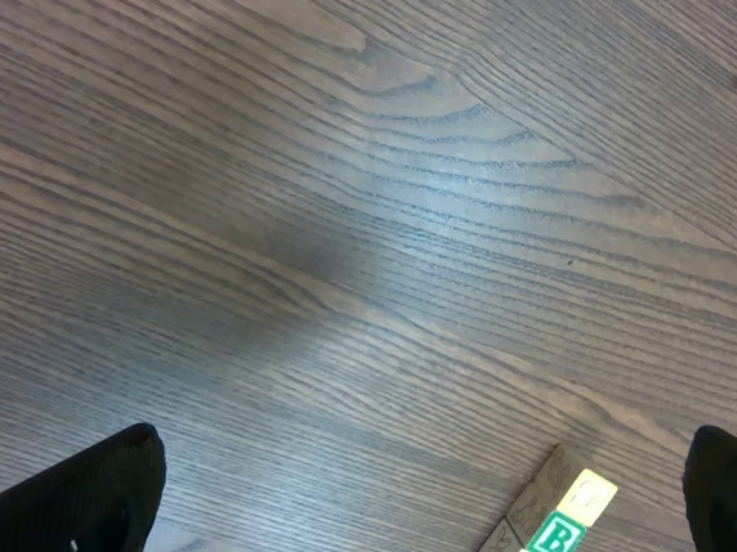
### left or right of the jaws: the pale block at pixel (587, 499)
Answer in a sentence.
In the photo, the pale block at pixel (587, 499) is found to the right of the gripper.

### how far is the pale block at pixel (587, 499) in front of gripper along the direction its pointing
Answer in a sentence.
The approach-axis offset between the TCP and the pale block at pixel (587, 499) is 135 mm.

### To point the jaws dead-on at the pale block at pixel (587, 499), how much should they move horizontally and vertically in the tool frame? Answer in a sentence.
Aligning the claw with the pale block at pixel (587, 499) in gripper coordinates takes 101 mm right and 175 mm down.

